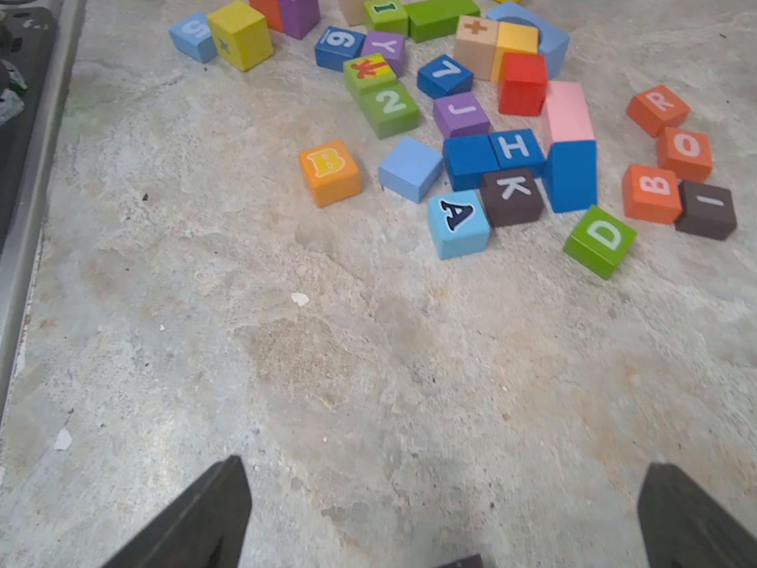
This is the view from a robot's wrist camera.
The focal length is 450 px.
Seen from behind a backlit sign showing this photo, does the blue block @ (458, 222) appear to the right or left of the green block @ (602, 238)?

right

Is it untrue that the green block @ (602, 238) is not right of the blue block @ (458, 222)?

yes

